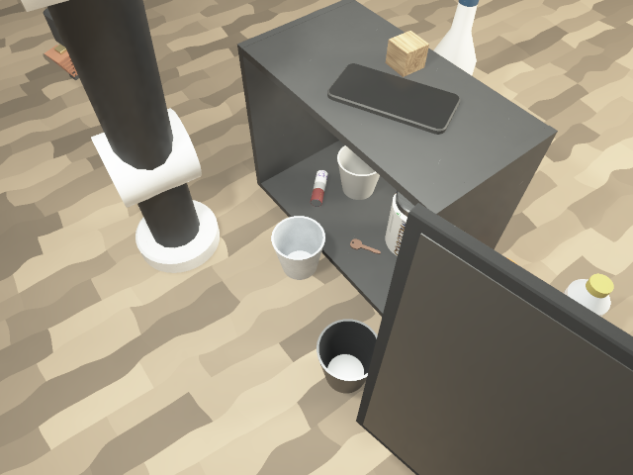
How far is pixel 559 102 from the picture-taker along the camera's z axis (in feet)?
3.411

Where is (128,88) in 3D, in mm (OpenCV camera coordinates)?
(-186, -147, 476)

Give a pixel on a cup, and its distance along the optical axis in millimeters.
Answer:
(346,353), 704 millimeters

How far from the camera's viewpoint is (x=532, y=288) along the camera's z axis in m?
0.201

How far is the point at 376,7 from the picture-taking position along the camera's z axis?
1.258 metres

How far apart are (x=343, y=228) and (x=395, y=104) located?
289 mm

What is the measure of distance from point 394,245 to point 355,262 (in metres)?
0.068

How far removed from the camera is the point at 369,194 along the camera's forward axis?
2.820ft

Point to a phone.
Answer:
(395, 98)

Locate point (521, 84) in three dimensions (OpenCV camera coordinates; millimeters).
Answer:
(457, -340, 1075)

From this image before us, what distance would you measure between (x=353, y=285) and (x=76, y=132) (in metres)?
0.655

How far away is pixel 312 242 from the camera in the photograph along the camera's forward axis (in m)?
0.786

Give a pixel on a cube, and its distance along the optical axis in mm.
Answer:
(406, 53), 596 mm

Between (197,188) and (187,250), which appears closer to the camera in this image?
(187,250)

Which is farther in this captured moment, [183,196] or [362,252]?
[362,252]

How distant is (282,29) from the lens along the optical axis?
688 millimetres

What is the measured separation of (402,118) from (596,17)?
3.278 ft

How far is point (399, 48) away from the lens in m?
0.605

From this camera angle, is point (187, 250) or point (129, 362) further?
point (187, 250)

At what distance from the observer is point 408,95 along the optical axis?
1.941 feet
